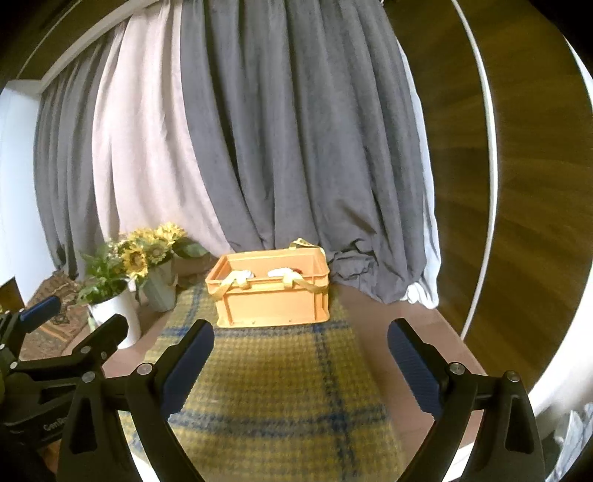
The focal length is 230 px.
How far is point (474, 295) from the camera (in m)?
0.399
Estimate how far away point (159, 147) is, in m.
0.588
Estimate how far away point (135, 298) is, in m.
0.523
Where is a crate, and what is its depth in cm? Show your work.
Location: (262, 300)
Edges: (208, 291), (328, 279)
Apparent size = √((328 - 208)² + (291 - 279)²) = 121 px
Real size ≈ 28.5 cm
Depth = focal length × real size / apparent size = 230 × 28.5 / 121 = 54.2 cm
